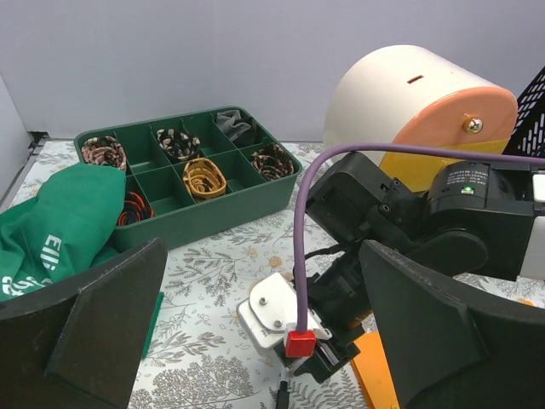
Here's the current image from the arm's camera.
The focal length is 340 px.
distance camera the spot at pixel [26, 38]
(in centimetres)
55.2 centimetres
What depth would a depth sensor at the camera report for the spot at pixel [86, 331] in centimetres?
8.6 centimetres
What's the camera's distance to the spot at pixel [174, 224] in centimetres?
44.7 centimetres
From where this photo was taken, how far away is the spot at pixel [424, 25] in centimetres?
63.8 centimetres
What distance separates the spot at pixel [260, 311] from the camera in centimetres?
24.2 centimetres
Say the depth of the spot at pixel [331, 113]. (in centimetres)
54.9 centimetres
Range to the spot at pixel [449, 256] in centimetres?
22.4 centimetres
Find the distance between the spot at pixel [86, 331] and the spot at pixel [449, 256]. (in centimetres)
21.9 centimetres
